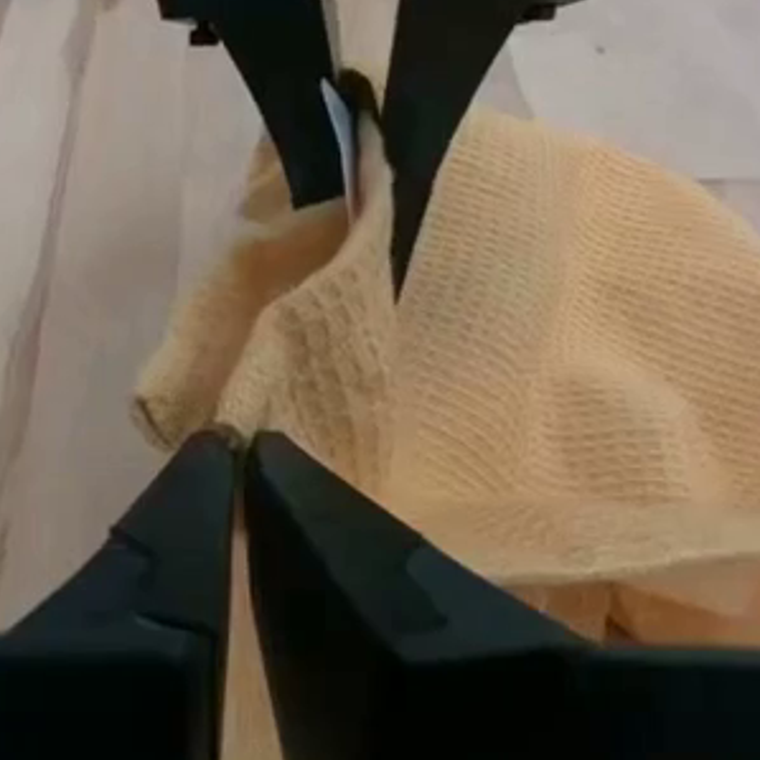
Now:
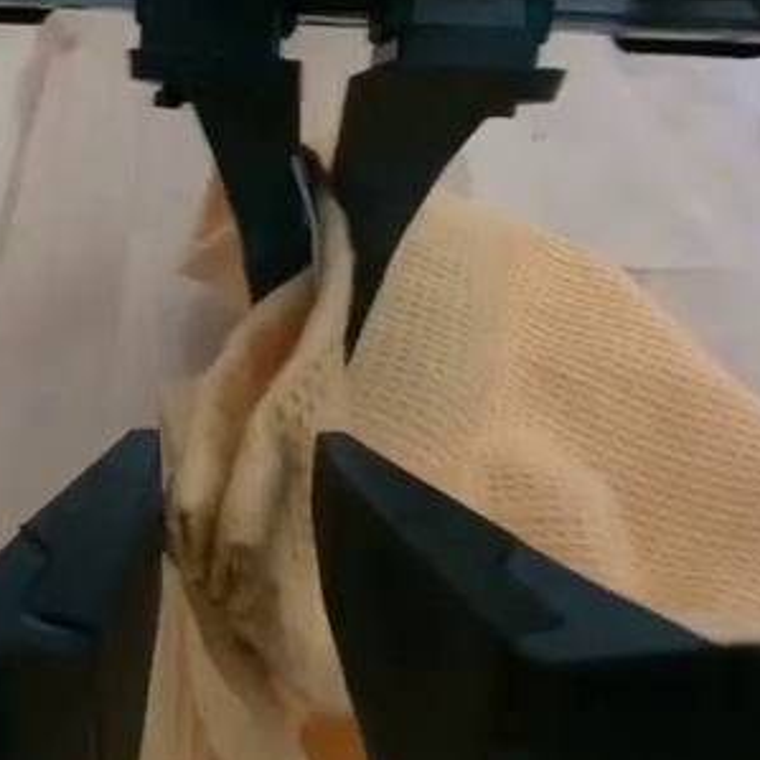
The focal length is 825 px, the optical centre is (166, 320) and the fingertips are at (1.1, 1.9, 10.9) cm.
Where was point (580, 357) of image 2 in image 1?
[650, 271]
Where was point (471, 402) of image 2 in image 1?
[536, 319]
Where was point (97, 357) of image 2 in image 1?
[159, 305]
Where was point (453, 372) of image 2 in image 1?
[517, 289]
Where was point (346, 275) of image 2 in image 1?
[386, 193]
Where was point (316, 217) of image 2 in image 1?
[350, 137]
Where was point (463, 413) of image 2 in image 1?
[528, 329]
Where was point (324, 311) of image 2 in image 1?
[361, 228]
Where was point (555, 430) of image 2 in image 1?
[625, 345]
